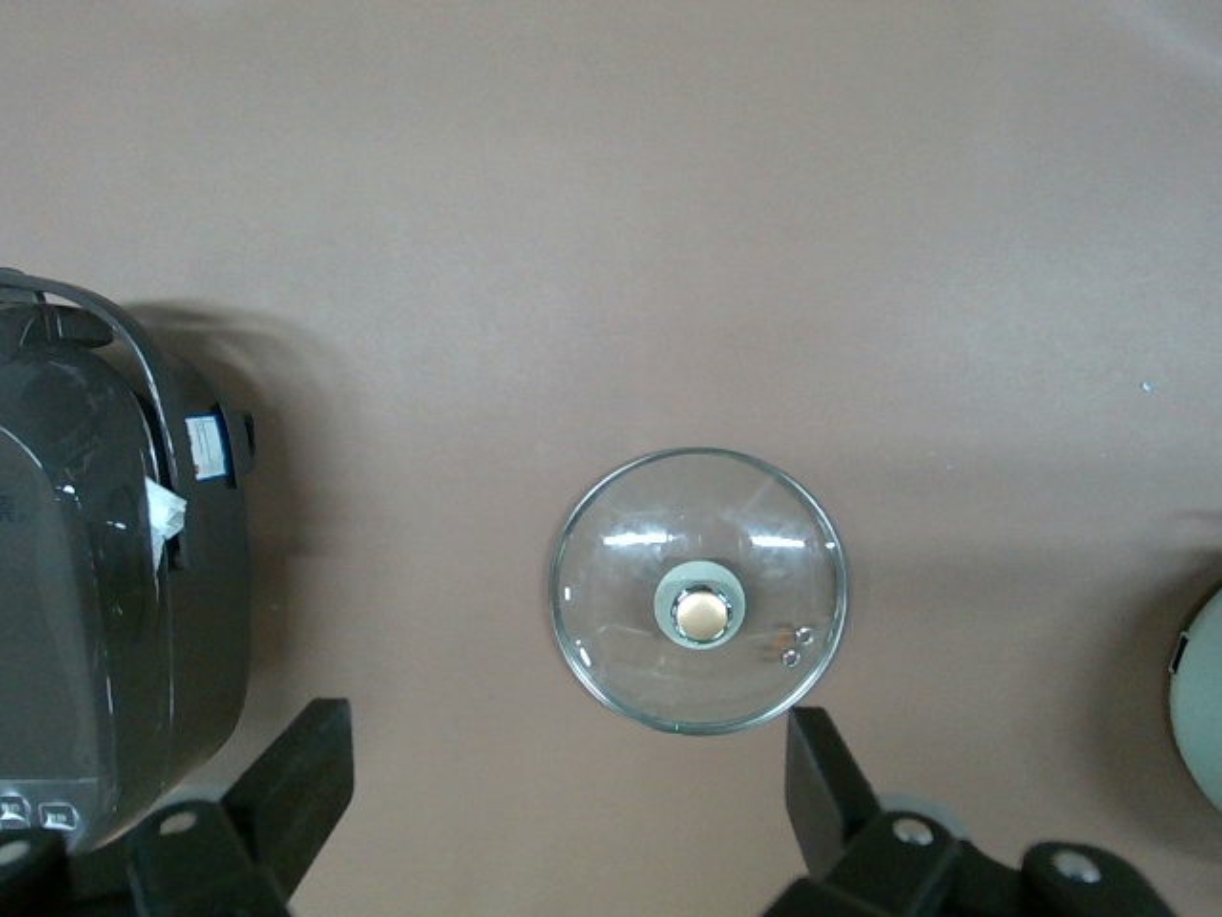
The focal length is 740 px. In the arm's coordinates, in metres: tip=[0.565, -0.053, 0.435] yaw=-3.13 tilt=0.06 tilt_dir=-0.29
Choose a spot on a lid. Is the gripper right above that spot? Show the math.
Lid: at (701, 591)
Spot straight below the gripper: (638, 505)
Offset right in the picture ≈ 0.048 m
Offset up in the picture ≈ -0.060 m
Picture right, in the arm's axes = (cos(yaw), sin(yaw)) = (cos(-3.13), sin(-3.13)) = (-1.000, -0.012)
Picture up, in the arm's axes = (-sin(yaw), cos(yaw)) = (0.012, -1.000)
Move = offset right × picture right + offset up × picture up = 0.048 × (-1.000, -0.012) + (-0.060) × (0.012, -1.000) = (-0.049, 0.059) m
Target = tip + move = (0.565, -0.053) + (-0.049, 0.059) = (0.516, 0.006) m
Distance to move = √((-0.049)² + 0.059²) = 0.077 m
Lined up (within 0.02 m)? 0.077 ≥ 0.02, so no
